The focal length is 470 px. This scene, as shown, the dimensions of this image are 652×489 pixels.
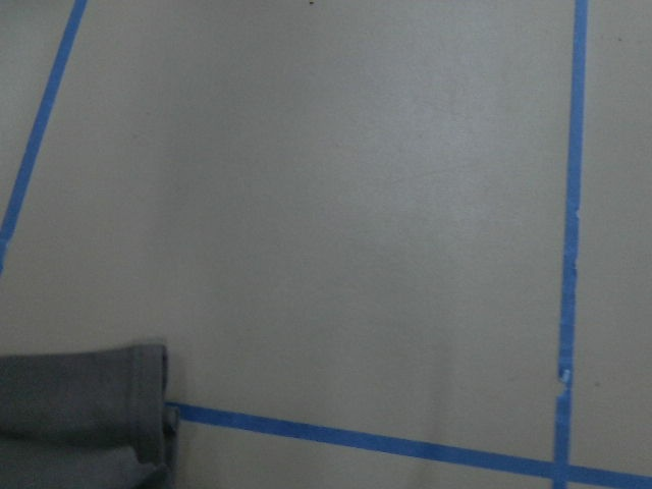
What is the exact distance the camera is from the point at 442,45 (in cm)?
38.1

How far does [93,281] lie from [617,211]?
0.387 metres

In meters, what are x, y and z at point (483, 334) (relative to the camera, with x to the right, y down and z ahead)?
(0.109, 0.064, 0.330)

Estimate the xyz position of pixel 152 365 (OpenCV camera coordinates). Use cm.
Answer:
(-12.0, 8.4, 32.2)

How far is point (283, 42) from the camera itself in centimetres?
38.0

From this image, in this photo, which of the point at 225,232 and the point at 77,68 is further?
the point at 77,68

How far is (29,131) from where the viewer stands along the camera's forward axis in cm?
36.1

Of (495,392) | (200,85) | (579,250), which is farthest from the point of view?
(200,85)

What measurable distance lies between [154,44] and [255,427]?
0.304 m

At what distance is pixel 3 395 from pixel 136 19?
0.300m

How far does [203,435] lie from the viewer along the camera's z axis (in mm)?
313

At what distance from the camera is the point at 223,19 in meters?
0.384

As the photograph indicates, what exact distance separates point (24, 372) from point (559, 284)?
0.379 metres

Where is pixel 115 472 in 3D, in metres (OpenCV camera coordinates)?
(-0.138, 0.150, 0.306)

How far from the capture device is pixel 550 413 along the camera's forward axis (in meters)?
0.319

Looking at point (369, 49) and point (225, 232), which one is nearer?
point (225, 232)

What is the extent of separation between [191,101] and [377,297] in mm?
209

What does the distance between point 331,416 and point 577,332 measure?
18.1cm

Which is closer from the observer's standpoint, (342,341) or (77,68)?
(342,341)

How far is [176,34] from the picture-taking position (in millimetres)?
381

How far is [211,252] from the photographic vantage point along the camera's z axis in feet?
1.119

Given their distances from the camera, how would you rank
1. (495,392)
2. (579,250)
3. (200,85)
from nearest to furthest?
(495,392)
(579,250)
(200,85)

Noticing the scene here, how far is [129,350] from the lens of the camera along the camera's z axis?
32.5cm
